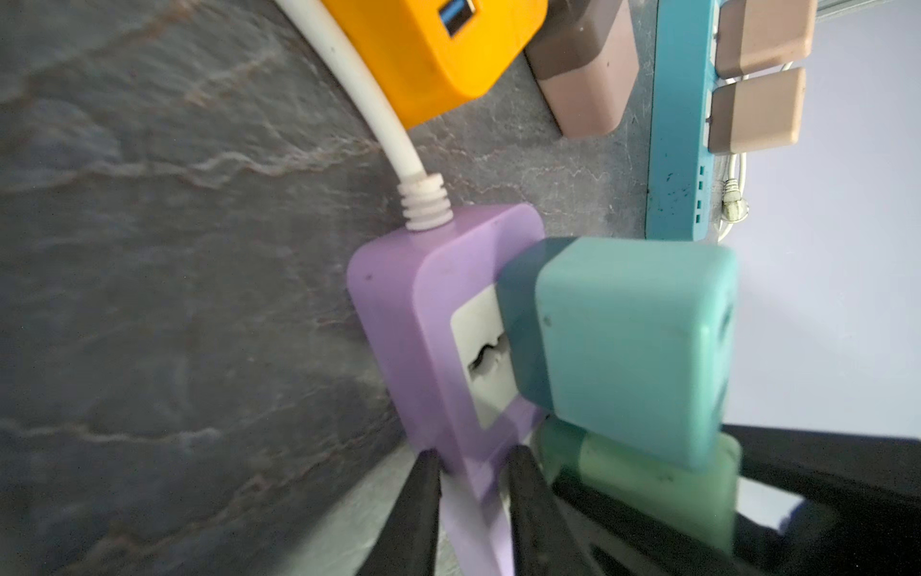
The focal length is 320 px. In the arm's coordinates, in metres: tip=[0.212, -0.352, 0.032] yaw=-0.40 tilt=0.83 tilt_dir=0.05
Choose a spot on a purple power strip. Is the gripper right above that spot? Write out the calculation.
Purple power strip: at (398, 308)
Where the gripper would land: (463, 470)
Error right in the picture ~ -0.022 m
Error up in the picture ~ 0.048 m
Picture right, in the arm's axes = (cos(yaw), sin(yaw)) = (cos(-0.40), sin(-0.40)) = (0.921, -0.389)
Picture up, in the arm's axes = (-sin(yaw), cos(yaw)) = (0.389, 0.921)
Move = error right * picture right + error up * picture up = -0.022 * (0.921, -0.389) + 0.048 * (0.389, 0.921) = (-0.002, 0.053) m
New position = tip + move = (0.212, -0.352) + (-0.002, 0.053) = (0.210, -0.299) m
Distance to move = sqrt((-0.002)**2 + 0.053**2) = 0.053 m
Lined up (within 0.02 m)? 0.053 >= 0.02, so no
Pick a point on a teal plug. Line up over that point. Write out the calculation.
Teal plug: at (633, 343)
Where the gripper would land: (463, 470)
Error right in the picture ~ 0.004 m
Error up in the picture ~ 0.044 m
Picture right, in the arm's axes = (cos(yaw), sin(yaw)) = (cos(-0.40), sin(-0.40)) = (0.921, -0.389)
Picture up, in the arm's axes = (-sin(yaw), cos(yaw)) = (0.389, 0.921)
Move = error right * picture right + error up * picture up = 0.004 * (0.921, -0.389) + 0.044 * (0.389, 0.921) = (0.021, 0.039) m
New position = tip + move = (0.212, -0.352) + (0.021, 0.039) = (0.233, -0.313) m
Distance to move = sqrt(0.021**2 + 0.039**2) = 0.044 m
Lined up before moving (within 0.02 m)? 0.044 >= 0.02, so no
